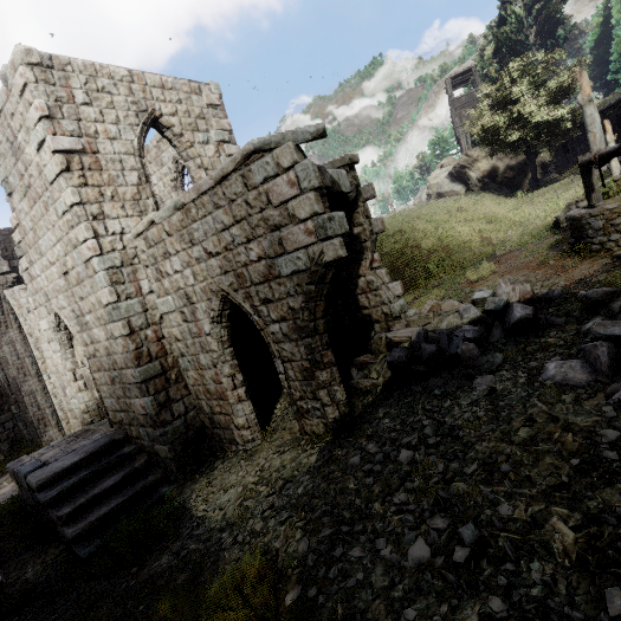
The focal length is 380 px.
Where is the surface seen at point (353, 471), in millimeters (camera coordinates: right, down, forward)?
(647, 2472, 5934)

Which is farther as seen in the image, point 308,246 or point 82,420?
point 82,420

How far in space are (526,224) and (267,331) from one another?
39.5 ft

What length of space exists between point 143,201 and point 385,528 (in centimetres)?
948

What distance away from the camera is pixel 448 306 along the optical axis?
8.85m

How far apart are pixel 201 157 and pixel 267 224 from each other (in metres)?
6.48

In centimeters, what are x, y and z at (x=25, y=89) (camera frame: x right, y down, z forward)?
(-674, -523, 859)

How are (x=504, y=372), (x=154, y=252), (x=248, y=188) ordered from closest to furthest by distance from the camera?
(x=504, y=372) < (x=248, y=188) < (x=154, y=252)

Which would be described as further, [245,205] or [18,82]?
[18,82]

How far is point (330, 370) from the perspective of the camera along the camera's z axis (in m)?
7.13

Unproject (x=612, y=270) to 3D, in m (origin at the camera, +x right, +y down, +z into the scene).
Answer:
(5.84, -0.79, 7.51)

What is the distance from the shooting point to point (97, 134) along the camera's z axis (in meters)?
9.38

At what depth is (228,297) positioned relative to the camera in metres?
8.04

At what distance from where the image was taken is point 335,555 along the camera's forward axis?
457cm

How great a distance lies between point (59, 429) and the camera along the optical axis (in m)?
17.0

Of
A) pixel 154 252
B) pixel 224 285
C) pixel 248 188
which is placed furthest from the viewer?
pixel 154 252

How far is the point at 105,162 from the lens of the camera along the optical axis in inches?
371

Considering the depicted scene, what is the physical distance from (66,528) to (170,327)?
499 cm

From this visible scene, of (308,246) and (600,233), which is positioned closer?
(308,246)

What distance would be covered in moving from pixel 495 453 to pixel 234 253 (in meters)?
5.56

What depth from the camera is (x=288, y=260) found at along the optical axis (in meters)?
6.73

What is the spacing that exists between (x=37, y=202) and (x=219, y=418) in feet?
25.3

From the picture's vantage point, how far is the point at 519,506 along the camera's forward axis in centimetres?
402
